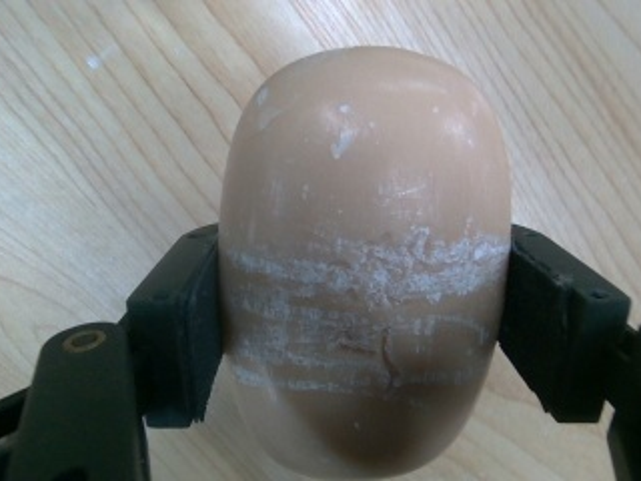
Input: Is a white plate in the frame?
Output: nope
Input: tan oval soap bar visible?
Output: yep
Input: Judging from the image, how far is the point at (57, 375) from the table located at (33, 111)?
Output: ~106 millimetres
Input: What distance is the point at (585, 233) from the camera at?
Output: ~140 millimetres
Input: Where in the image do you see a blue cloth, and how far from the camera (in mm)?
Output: This image doesn't seem to have a blue cloth in it.
